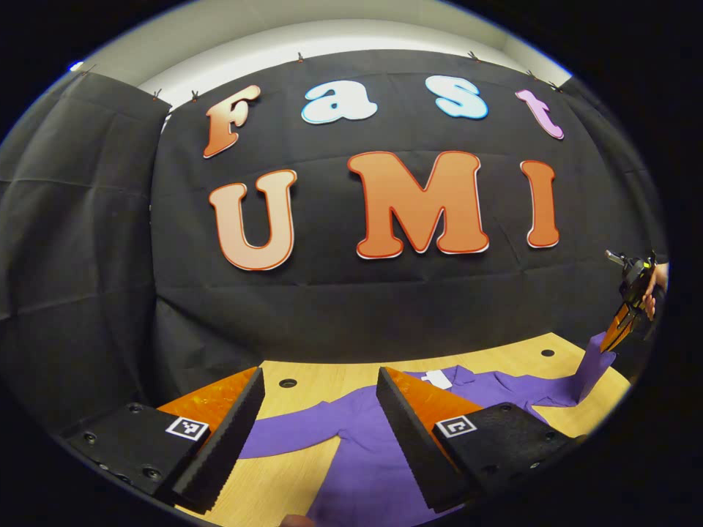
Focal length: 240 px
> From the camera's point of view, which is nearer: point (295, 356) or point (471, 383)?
point (471, 383)
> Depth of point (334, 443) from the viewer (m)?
0.363
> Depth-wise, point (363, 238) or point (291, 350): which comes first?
point (363, 238)
